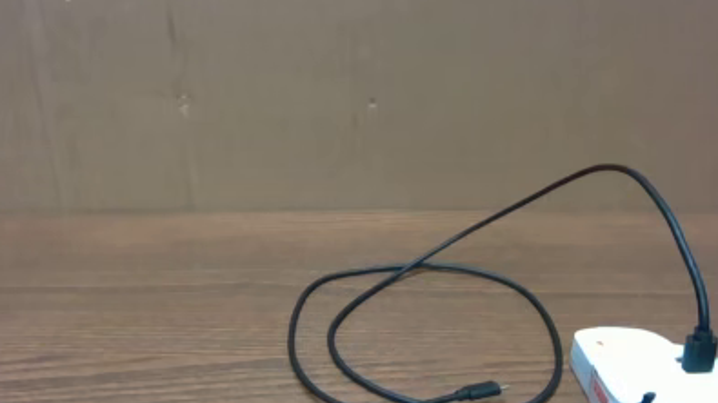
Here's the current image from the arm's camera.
The spot at 638,82 appears at a camera distance of 59.0 cm.
Of the spot at 151,294 and the spot at 497,378, the one in front from the camera's view is the spot at 497,378.
Measured from the camera, the spot at 404,153 is 61.6 cm away.
